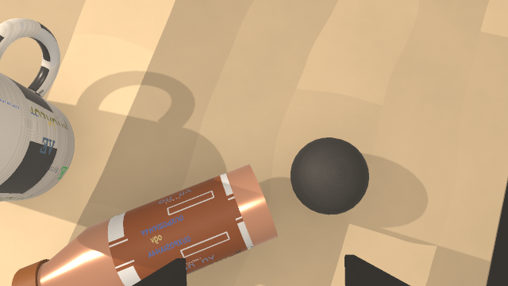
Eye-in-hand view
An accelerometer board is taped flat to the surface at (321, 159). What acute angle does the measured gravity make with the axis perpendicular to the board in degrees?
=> 29°.
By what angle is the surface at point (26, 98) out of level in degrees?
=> 89°.
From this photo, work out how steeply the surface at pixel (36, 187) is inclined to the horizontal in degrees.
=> 87°.
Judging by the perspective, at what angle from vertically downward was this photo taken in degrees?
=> 10°.
